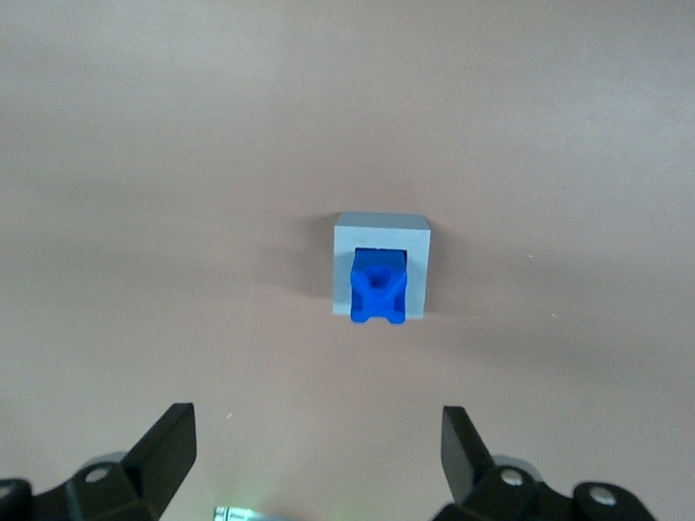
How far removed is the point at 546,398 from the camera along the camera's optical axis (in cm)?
52.3

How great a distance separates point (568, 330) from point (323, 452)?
35.2 centimetres

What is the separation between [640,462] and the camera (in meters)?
0.540

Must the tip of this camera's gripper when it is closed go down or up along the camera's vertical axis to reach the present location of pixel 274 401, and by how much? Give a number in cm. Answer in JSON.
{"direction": "down", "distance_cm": 13.0}

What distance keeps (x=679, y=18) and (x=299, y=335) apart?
1.675ft

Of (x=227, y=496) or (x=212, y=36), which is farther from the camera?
(x=227, y=496)

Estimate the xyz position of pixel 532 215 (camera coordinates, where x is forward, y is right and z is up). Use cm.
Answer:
(45.9, 19.8, 5.0)

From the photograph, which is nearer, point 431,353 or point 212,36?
point 212,36

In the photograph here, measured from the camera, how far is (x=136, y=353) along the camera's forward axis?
53.7 centimetres

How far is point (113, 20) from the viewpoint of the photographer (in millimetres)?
425

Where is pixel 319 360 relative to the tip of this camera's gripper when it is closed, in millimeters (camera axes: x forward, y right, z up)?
(370, -31, -72)

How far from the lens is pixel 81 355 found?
0.542 metres

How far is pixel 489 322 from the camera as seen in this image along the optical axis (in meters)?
0.499

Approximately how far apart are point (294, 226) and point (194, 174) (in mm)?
125

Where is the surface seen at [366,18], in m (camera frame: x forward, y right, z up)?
(0.412, 0.014, 0.240)

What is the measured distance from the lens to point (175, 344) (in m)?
0.531

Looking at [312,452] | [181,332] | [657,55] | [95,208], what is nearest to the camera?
[657,55]

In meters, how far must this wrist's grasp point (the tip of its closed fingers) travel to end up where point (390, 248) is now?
0.254

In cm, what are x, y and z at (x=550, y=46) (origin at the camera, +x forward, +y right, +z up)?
(40.9, 19.5, 21.3)

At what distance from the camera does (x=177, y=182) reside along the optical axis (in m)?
0.471

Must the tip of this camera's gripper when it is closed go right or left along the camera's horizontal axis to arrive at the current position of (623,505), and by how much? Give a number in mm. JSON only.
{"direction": "right", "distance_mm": 65}

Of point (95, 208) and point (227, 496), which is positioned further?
point (227, 496)

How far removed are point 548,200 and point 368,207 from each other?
7.73 inches

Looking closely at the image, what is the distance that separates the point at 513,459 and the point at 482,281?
256 mm

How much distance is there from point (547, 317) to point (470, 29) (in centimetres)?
32.7

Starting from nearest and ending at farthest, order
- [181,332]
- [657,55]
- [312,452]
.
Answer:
[657,55]
[181,332]
[312,452]

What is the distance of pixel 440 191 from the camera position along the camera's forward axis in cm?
45.8
